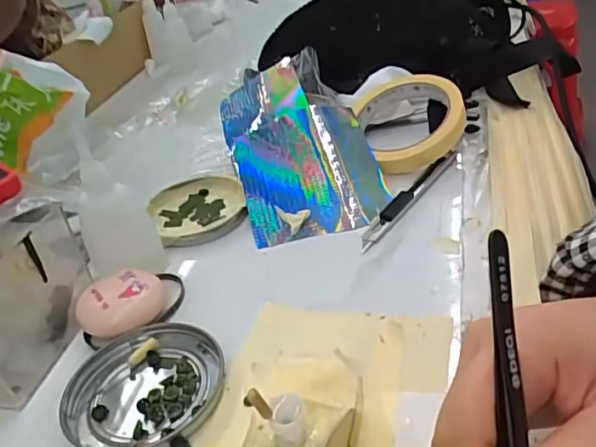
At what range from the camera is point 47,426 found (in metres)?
0.278

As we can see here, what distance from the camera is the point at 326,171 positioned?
0.410m

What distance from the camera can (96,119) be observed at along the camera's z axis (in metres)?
0.618

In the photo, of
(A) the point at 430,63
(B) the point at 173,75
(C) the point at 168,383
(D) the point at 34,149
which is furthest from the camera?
(B) the point at 173,75

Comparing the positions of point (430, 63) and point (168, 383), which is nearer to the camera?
point (168, 383)

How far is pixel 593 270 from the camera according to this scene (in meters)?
0.242

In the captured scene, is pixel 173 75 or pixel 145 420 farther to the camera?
pixel 173 75

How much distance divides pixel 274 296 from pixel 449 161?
183mm

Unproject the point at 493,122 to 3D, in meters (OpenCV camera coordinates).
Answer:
(0.167, -0.086, 0.464)

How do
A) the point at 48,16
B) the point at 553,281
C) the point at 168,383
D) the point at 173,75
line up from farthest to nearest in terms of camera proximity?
the point at 173,75, the point at 48,16, the point at 168,383, the point at 553,281

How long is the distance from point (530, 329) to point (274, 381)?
112mm

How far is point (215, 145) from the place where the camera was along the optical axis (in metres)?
0.512

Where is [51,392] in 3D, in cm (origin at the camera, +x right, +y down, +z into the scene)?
(-13.0, 8.9, 29.8)

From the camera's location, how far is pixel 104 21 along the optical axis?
2.051 ft

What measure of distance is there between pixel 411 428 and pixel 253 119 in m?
0.283

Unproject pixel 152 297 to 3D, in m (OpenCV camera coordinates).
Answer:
(-0.084, 0.042, 0.323)

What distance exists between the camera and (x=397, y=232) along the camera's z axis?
14.27 inches

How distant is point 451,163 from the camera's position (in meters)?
0.422

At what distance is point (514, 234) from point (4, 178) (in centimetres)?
30.6

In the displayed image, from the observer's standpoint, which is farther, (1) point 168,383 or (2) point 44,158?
(2) point 44,158

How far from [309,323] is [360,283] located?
0.142ft

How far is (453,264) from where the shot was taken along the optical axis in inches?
12.93

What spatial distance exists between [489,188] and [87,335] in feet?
0.912
